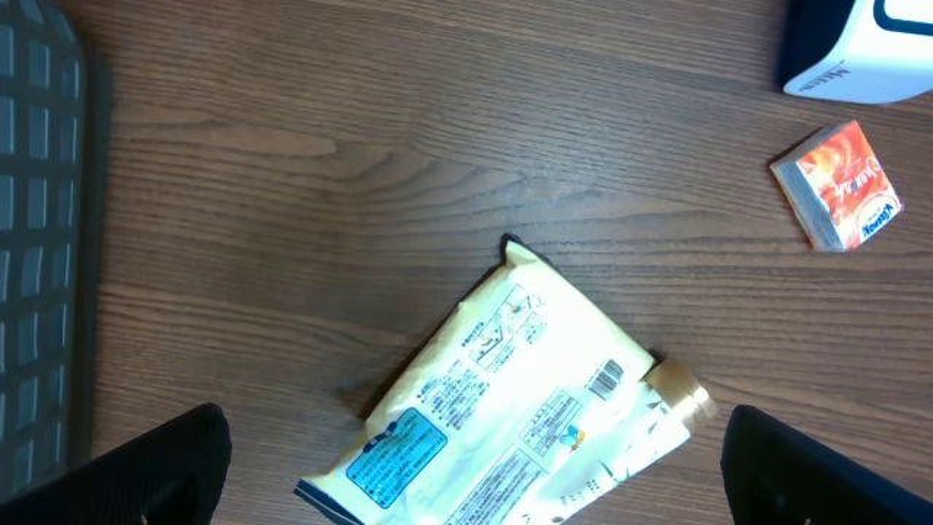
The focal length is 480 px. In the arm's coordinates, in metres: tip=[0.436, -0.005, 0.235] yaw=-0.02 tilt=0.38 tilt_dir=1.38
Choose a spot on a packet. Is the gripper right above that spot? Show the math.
Packet: pixel (529, 413)
Going straight down, the gripper lands at: (443, 284)
Error right in the image ≈ 0.056 m
Error up in the image ≈ -0.080 m
Image right, in the arm's axes = (cos(yaw), sin(yaw)) = (cos(-0.02), sin(-0.02)) = (1.000, -0.020)
Image up, in the arm's axes = (-sin(yaw), cos(yaw)) = (0.020, 1.000)
Move = error right * image right + error up * image up = 0.056 * (1.000, -0.020) + (-0.080) * (0.020, 1.000) = (0.054, -0.081) m
Target = tip + move = (0.436, -0.005) + (0.054, -0.081) = (0.490, -0.086) m
Length of the move = sqrt(0.054^2 + (-0.081)^2) = 0.097 m
Lined up (within 0.02 m)? 0.097 >= 0.02, so no
